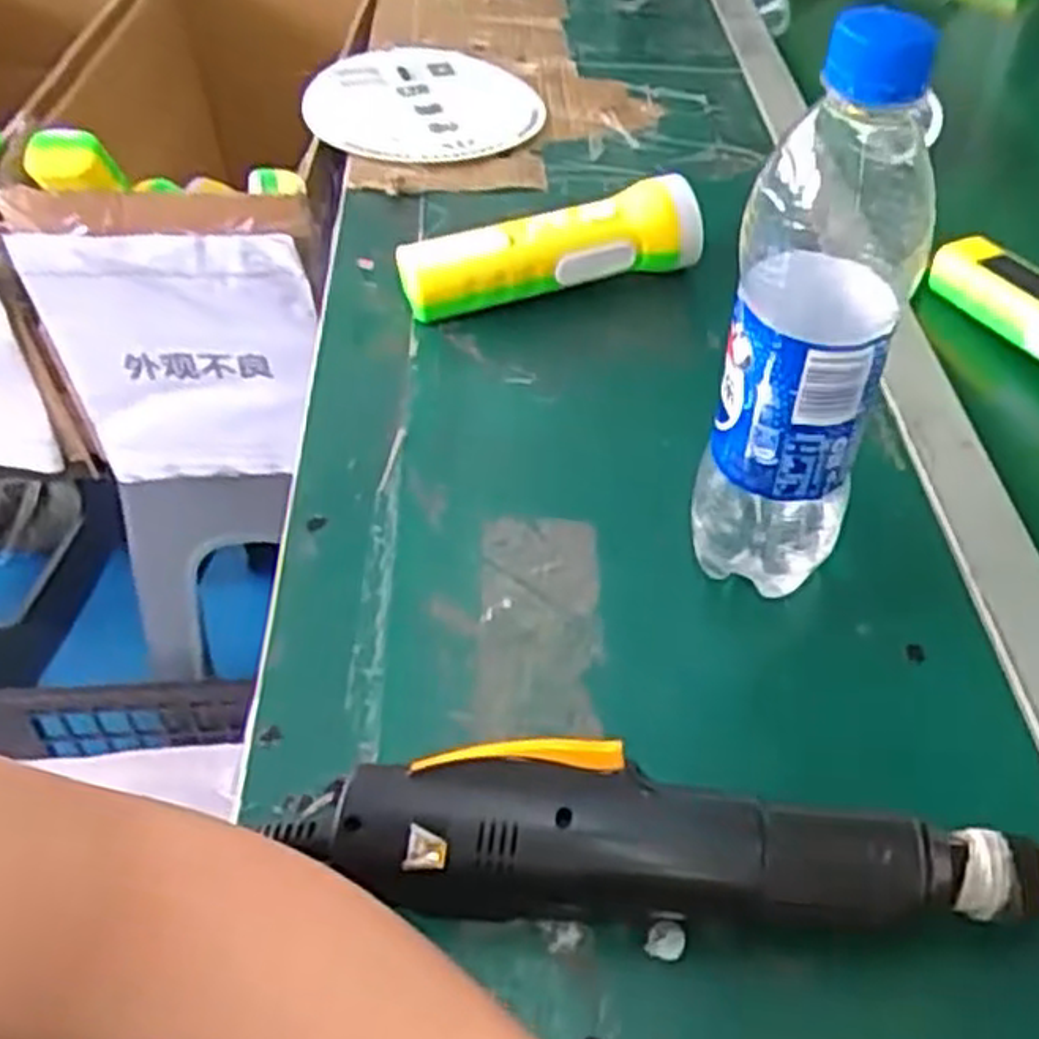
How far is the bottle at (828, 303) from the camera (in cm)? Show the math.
Edge pixels: (907, 12), (724, 579)
Physical size ≈ 22.3 cm
Apparent size = √((907 - 724)² + (579 - 12)²) = 596 px
Focal length ≈ 1010 px
Distance from the camera = focal length × physical size / apparent size = 1010 × 22.3 / 596 = 37.8 cm
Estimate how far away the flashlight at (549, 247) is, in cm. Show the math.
Edge pixels: (401, 290), (701, 214)
Physical size ≈ 17.4 cm
Apparent size = √((701 - 401)² + (290 - 214)²) = 309 px
Distance from the camera = focal length × physical size / apparent size = 1010 × 17.4 / 309 = 56.9 cm
